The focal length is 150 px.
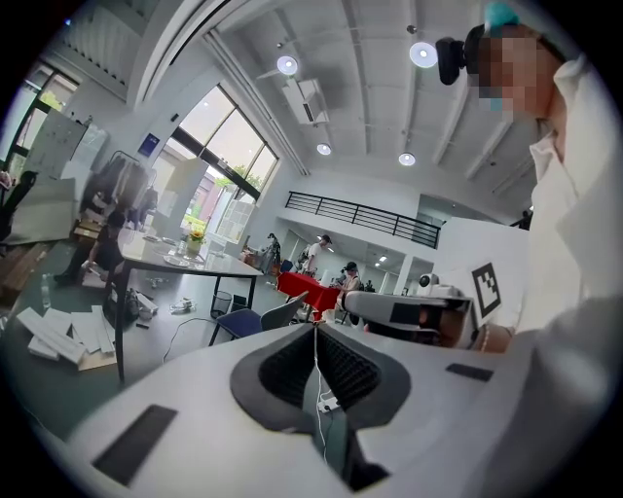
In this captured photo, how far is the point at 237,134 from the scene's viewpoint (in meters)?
3.594

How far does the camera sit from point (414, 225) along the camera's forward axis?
4313 mm

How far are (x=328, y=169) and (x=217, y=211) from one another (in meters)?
4.704

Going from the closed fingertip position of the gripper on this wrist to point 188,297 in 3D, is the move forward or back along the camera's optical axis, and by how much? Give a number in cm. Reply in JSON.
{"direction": "forward", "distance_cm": 140.2}

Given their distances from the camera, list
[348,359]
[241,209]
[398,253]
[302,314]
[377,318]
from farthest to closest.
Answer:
[398,253]
[241,209]
[302,314]
[377,318]
[348,359]

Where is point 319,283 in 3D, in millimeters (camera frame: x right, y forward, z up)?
(91, 2119, -522)

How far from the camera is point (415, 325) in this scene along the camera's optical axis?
11.8 centimetres

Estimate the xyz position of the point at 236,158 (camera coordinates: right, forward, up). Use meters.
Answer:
(-2.502, 3.948, 2.923)

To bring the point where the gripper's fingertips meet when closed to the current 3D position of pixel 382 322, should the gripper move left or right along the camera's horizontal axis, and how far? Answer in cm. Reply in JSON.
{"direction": "right", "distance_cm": 6.0}

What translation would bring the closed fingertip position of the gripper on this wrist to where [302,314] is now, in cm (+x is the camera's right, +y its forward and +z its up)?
(-21.8, 244.1, -117.4)

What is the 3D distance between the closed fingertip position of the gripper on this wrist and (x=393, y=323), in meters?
0.076

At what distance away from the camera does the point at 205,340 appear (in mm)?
1043

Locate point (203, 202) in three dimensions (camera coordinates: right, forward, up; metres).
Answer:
(-3.486, 3.897, 1.453)

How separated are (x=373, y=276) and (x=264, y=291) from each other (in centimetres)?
462.5

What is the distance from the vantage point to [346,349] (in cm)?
7.3

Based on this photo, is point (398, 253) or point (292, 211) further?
point (292, 211)

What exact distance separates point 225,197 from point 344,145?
5.033 m

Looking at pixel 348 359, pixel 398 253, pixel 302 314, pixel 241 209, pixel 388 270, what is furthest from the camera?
pixel 388 270

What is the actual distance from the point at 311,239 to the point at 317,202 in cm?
184.4

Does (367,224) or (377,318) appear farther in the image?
(367,224)

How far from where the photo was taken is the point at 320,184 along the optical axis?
5.800 meters

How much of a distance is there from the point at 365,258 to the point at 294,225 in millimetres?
3431

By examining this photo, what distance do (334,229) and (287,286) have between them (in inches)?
136.89

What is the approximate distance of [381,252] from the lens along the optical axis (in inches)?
197.13

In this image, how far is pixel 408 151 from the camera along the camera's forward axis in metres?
4.329

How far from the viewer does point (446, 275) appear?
302.3 cm

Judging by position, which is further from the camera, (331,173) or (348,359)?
(331,173)
